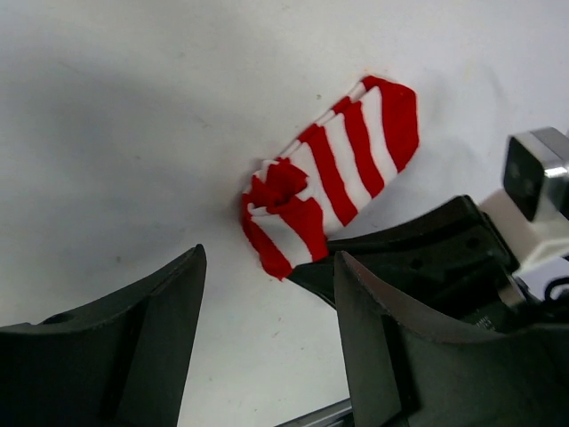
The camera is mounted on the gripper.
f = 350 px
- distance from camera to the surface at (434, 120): 30.4 centimetres
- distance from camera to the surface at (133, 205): 16.2 centimetres
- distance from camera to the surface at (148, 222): 17.0 centimetres
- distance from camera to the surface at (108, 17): 12.8 centimetres
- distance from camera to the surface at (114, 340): 6.9 centimetres
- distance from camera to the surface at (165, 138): 16.0 centimetres
